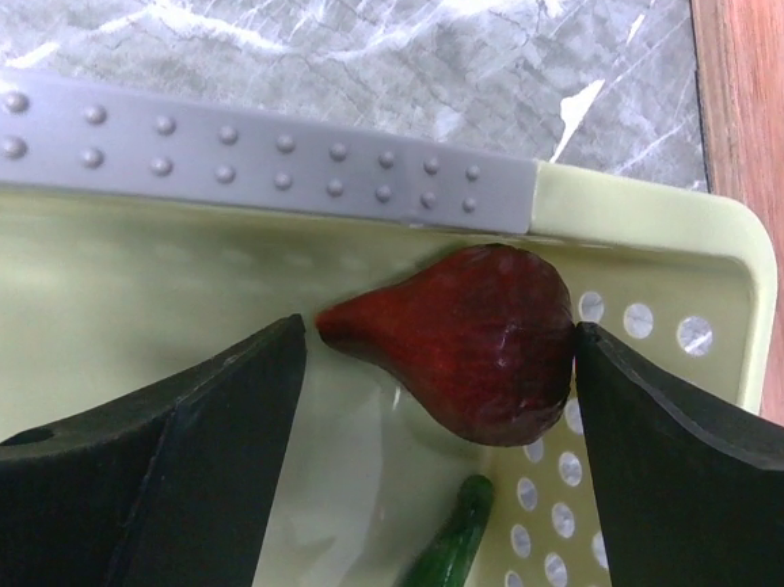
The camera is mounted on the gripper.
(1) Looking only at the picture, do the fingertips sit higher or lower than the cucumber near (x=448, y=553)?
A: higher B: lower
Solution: A
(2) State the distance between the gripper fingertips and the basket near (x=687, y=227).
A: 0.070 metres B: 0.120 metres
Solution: A
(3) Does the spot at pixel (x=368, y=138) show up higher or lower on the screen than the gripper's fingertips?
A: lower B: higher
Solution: B
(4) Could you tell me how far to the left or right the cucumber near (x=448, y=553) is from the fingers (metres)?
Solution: right 0.003 metres
